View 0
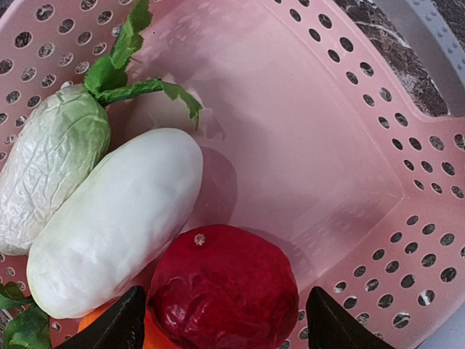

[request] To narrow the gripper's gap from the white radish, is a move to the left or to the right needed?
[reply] left
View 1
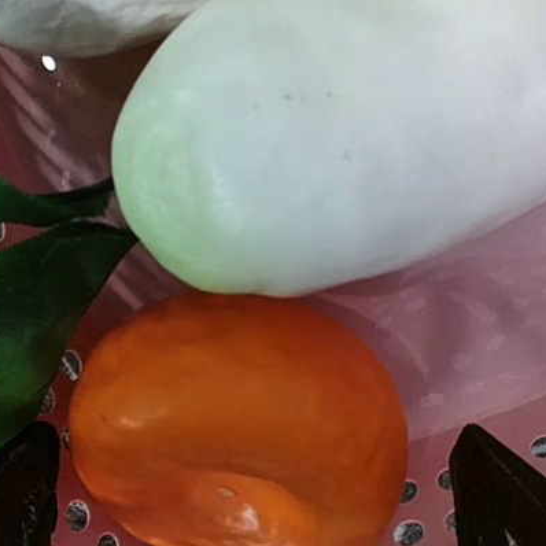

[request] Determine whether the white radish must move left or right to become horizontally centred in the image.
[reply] left
